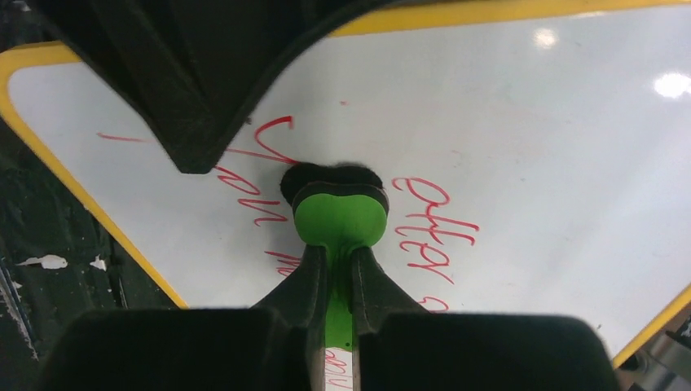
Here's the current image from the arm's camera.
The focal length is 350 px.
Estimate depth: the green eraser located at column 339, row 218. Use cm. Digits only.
12.4

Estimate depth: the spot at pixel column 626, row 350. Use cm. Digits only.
20.8

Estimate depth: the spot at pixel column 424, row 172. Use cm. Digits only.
12.8

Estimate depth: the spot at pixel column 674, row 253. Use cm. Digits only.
14.6

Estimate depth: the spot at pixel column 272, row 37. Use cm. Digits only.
8.6

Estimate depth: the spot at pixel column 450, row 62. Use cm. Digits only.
9.9

